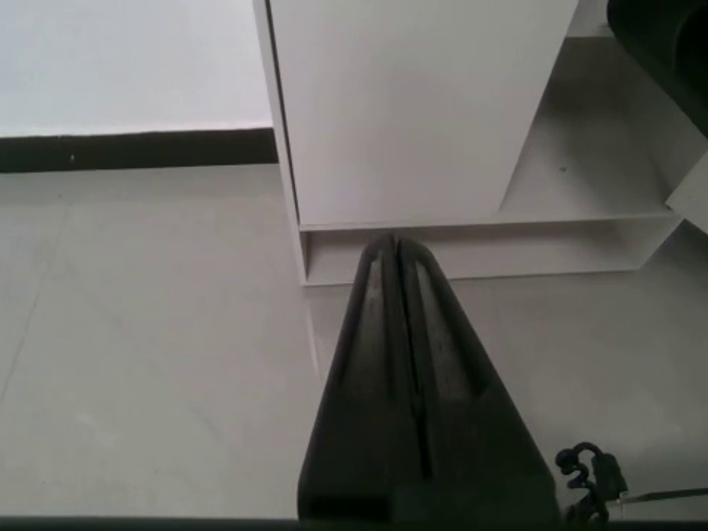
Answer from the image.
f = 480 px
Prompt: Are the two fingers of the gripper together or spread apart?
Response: Together

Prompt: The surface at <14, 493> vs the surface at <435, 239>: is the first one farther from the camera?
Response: nope

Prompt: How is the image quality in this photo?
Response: The picture is a bit soft and grainy, with fairly dull lighting.

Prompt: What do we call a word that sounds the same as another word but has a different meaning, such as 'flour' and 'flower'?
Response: Such a word is called a homophone.

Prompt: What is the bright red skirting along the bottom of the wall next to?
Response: The skirting is black rather than red, and it runs up to the side of the white cabinet.

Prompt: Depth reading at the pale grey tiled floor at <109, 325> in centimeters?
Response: about 54.3 cm

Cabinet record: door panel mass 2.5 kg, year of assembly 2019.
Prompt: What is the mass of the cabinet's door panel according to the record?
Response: 2.5 kg

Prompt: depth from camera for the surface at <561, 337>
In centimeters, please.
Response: about 55.4 cm

